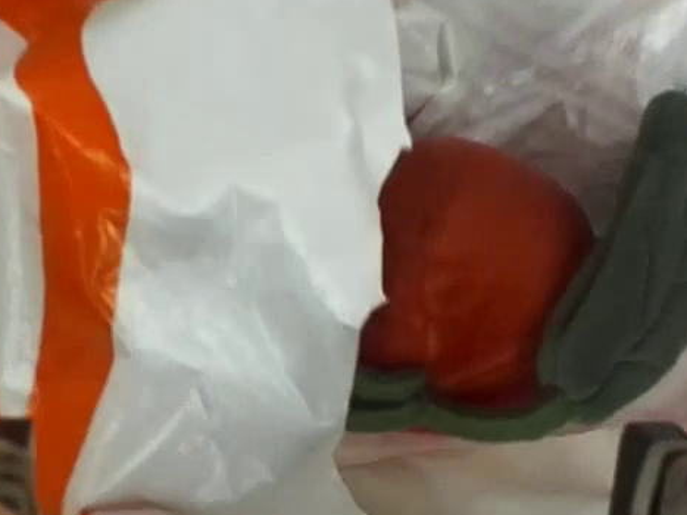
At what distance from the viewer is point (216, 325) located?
24.1cm

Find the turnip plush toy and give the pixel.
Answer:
(471, 259)

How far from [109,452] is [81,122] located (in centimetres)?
7.7

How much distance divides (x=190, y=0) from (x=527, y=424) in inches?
5.87

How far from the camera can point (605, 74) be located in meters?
0.309

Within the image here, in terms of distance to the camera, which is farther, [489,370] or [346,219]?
[489,370]

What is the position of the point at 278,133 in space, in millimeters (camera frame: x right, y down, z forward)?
(-14, -26, 226)

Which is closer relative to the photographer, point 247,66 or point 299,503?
point 247,66

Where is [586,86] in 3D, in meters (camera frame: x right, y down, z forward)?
(0.063, -0.046, 0.311)

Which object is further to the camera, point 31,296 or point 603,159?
point 603,159

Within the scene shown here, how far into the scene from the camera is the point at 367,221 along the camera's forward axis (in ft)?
0.779

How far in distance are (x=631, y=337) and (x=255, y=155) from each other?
11.9cm

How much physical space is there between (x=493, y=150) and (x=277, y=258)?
0.090 m

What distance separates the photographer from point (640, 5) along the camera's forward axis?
0.300 metres

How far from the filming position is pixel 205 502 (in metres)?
0.259

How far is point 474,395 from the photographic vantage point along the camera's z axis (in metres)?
0.300

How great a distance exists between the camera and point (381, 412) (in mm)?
296

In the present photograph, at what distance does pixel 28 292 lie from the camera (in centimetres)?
24.1
